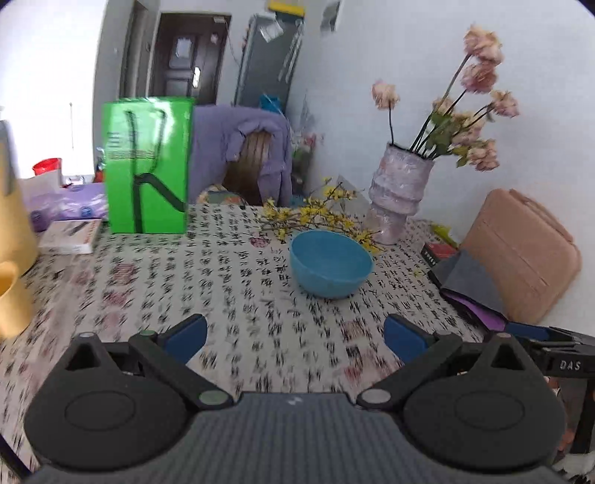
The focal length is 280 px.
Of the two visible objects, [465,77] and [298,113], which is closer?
[465,77]

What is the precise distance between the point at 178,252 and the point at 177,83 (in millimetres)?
4406

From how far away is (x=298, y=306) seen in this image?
1.438 ft

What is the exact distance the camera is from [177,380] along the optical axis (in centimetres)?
6.4

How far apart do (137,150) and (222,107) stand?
0.742 m

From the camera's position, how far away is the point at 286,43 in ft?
7.560

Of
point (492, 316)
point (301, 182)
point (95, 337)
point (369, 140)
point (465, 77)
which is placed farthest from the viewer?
point (301, 182)

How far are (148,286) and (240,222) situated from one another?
0.896ft

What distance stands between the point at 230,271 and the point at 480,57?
1.923 ft

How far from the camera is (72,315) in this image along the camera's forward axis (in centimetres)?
30.6

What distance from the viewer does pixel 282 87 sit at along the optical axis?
8.567 ft

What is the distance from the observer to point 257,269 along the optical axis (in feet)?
1.627

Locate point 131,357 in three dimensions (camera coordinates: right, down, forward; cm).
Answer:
(-5.8, 3.8, 8.0)

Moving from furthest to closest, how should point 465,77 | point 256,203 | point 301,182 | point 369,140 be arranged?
point 301,182 > point 369,140 > point 256,203 > point 465,77

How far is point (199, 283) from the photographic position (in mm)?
434

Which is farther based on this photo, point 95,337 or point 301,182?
point 301,182

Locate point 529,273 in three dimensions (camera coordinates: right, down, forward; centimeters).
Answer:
(50.7, 5.4, 44.4)

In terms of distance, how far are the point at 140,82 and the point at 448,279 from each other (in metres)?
4.397

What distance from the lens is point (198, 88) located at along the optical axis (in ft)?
12.290

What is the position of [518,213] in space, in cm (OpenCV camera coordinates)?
(50.3, -7.8, 47.6)

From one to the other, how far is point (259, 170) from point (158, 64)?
12.940ft

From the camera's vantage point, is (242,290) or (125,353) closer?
(125,353)

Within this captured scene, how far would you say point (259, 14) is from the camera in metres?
2.061
